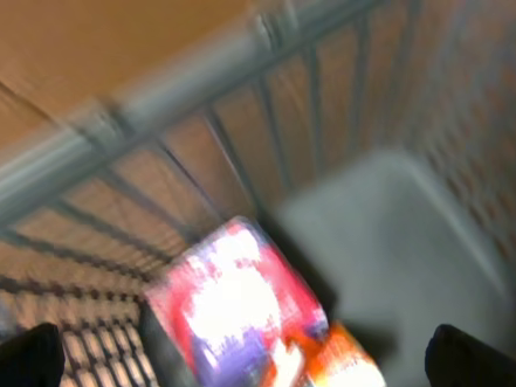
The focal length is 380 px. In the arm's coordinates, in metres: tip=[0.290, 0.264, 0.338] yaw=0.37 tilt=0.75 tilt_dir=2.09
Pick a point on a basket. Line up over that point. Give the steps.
Basket: at (440, 97)
Where the gripper would land: (282, 328)
Gap right in the image ≈ 0.140 m
Gap up in the image ≈ 0.189 m
Image right, in the arm's axes = (cos(yaw), sin(yaw)) = (cos(0.37), sin(0.37)) = (0.932, 0.362)
Image up, in the arm's axes = (-sin(yaw), cos(yaw)) = (-0.362, 0.932)
Move = gap right * image right + gap up * image up = 0.140 * (0.932, 0.362) + 0.189 * (-0.362, 0.932) = (0.062, 0.227) m
Goal = tip + move = (0.290, 0.264) + (0.062, 0.227) = (0.352, 0.491) m
Distance to move = sqrt(0.062^2 + 0.227^2) = 0.235 m
Lined up before the move (within 0.02 m)? 0.235 >= 0.02, so no
